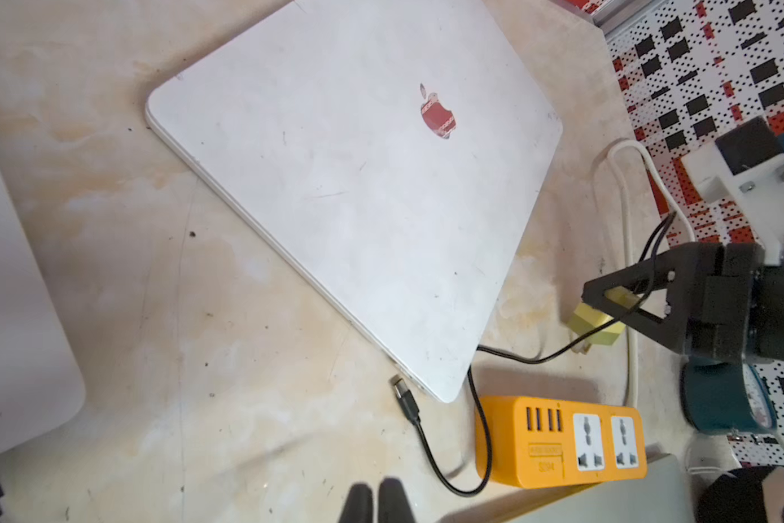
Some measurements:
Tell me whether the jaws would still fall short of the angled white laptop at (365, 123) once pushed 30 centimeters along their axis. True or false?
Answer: false
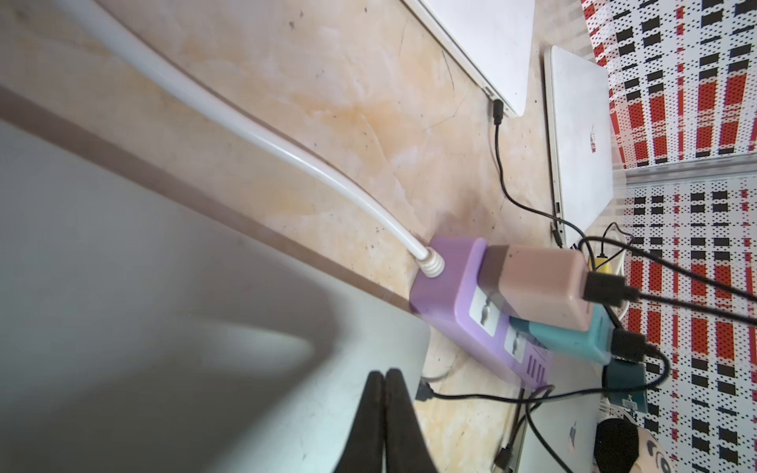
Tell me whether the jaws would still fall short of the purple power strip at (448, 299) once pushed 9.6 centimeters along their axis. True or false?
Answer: false
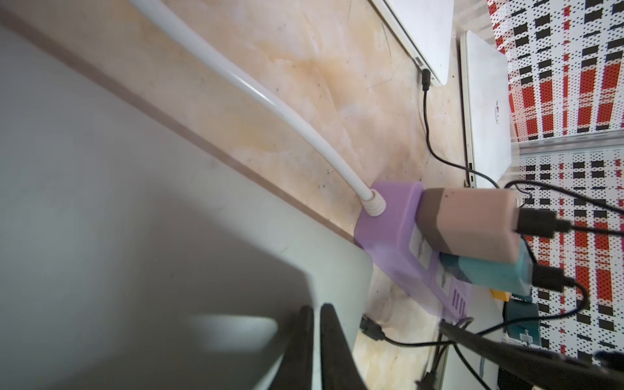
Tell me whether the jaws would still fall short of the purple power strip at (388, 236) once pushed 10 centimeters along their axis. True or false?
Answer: false
